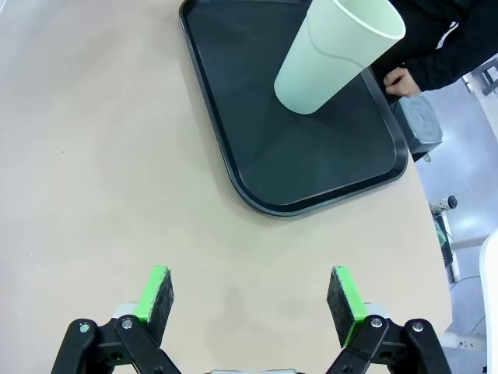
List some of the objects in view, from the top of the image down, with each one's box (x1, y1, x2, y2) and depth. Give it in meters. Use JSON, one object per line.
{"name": "black plastic tray", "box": [180, 0, 408, 216], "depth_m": 0.310}
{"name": "light green cup", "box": [274, 0, 405, 115], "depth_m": 0.210}
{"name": "gray trash bin", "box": [393, 96, 443, 155], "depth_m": 1.045}

